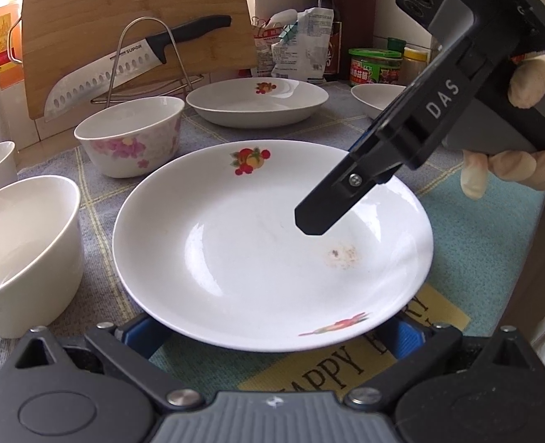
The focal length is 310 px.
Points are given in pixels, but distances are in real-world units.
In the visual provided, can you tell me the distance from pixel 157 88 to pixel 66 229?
34.1 centimetres

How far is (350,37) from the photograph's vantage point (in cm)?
55.0

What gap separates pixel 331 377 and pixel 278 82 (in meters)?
0.424

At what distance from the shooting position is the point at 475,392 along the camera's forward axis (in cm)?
5.0

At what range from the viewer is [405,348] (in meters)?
0.100

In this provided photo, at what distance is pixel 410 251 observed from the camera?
148 millimetres

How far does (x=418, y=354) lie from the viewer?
74 mm

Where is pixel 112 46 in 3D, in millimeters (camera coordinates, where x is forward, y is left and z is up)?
(337, 220, 244)

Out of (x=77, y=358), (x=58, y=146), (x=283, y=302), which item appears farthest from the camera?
(x=58, y=146)

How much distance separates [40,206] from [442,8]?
280 mm

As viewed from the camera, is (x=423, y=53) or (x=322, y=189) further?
(x=423, y=53)

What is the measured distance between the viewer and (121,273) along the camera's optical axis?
12.7 cm

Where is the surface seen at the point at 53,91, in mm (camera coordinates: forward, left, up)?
(308, 289, 175)

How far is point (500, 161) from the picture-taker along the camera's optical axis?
0.151 meters

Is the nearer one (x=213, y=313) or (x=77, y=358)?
(x=77, y=358)

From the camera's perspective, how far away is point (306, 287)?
0.160 m

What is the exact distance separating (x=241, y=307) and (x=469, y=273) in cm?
14.8

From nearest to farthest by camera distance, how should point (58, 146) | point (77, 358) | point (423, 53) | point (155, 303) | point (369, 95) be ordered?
point (77, 358) < point (155, 303) < point (58, 146) < point (369, 95) < point (423, 53)

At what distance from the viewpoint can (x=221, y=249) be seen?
0.179m

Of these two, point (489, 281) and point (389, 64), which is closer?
point (489, 281)

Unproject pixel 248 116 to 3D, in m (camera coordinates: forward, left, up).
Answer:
(0.311, 0.025, 0.109)

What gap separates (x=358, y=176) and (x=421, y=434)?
10.3cm

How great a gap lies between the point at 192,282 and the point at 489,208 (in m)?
0.258
